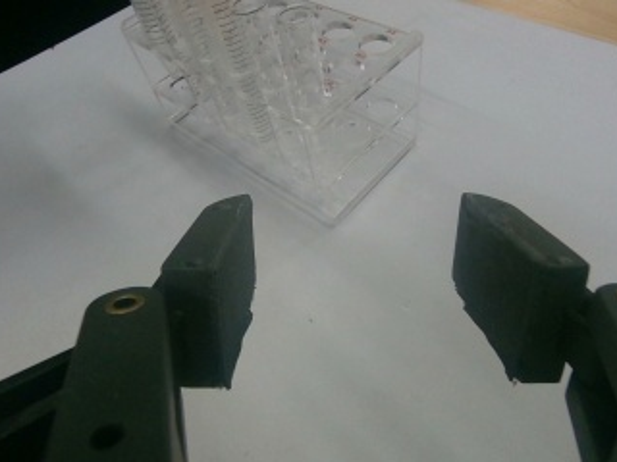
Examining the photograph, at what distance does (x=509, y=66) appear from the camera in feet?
0.939

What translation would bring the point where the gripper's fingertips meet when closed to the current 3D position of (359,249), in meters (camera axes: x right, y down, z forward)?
(0.014, 0.003, 0.108)

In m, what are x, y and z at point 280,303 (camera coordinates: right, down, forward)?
(-0.014, 0.036, 0.209)

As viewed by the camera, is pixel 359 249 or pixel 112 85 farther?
pixel 112 85

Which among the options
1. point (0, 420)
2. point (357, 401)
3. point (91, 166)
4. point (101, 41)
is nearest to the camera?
point (0, 420)

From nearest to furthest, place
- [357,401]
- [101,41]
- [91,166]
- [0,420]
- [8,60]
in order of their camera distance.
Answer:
[0,420] < [357,401] < [91,166] < [101,41] < [8,60]

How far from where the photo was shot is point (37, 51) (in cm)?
46.1

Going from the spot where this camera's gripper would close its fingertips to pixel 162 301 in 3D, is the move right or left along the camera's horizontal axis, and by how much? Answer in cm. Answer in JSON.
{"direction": "left", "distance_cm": 3.9}

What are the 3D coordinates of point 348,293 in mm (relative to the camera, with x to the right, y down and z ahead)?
(20, 31, 206)

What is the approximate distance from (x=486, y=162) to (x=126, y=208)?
21.8 cm

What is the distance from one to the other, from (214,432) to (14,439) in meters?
0.129

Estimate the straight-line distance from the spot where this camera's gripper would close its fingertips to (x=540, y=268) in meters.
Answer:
0.049

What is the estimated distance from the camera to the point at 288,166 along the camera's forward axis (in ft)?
0.763

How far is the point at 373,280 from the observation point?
0.684ft

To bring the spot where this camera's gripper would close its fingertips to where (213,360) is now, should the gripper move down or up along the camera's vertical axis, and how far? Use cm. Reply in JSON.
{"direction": "down", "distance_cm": 1.8}

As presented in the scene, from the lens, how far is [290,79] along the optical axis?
197mm

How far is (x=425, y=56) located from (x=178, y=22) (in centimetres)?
18.3

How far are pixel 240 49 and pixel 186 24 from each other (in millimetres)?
32

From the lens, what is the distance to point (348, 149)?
0.216m

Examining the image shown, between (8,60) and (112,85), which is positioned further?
(8,60)

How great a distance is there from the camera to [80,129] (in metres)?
0.315

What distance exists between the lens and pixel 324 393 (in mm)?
181

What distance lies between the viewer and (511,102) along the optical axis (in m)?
0.266

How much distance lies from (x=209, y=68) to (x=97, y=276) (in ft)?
0.419

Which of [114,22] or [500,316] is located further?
[114,22]

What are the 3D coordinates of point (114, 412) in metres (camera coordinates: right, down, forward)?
(-0.024, 0.022, 0.052)

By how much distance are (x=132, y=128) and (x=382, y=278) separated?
8.49 inches
